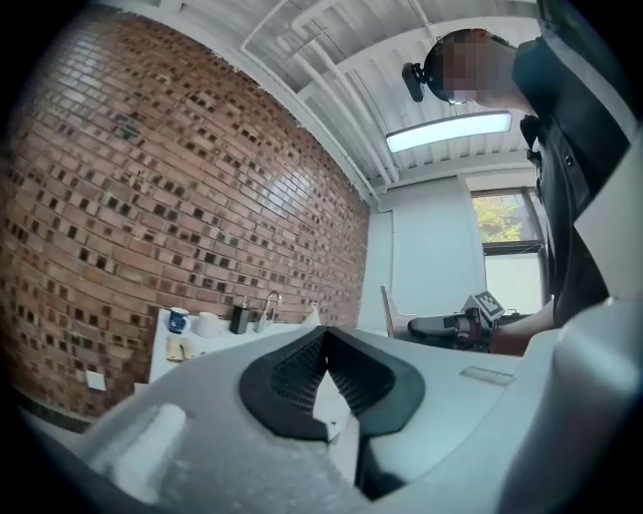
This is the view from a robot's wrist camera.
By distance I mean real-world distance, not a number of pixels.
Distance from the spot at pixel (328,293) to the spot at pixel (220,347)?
96 centimetres.
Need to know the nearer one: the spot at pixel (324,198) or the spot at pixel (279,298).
The spot at pixel (279,298).
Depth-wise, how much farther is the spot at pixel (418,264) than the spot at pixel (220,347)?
105 centimetres.
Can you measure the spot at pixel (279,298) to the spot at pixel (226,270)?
36 centimetres.
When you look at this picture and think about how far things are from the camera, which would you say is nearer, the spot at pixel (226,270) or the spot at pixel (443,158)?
The spot at pixel (226,270).
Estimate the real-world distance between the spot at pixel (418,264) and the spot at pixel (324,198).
126 centimetres.
